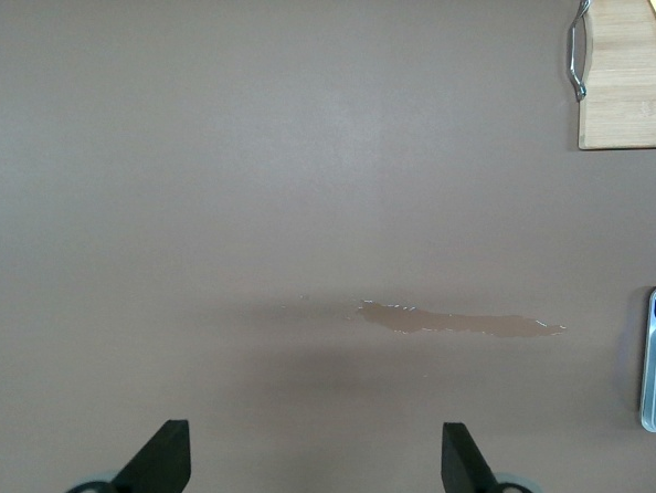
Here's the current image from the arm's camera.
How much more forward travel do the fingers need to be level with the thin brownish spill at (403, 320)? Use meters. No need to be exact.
0.41 m

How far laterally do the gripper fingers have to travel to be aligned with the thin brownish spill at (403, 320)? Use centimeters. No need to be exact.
right: 9 cm

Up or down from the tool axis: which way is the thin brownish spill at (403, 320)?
down

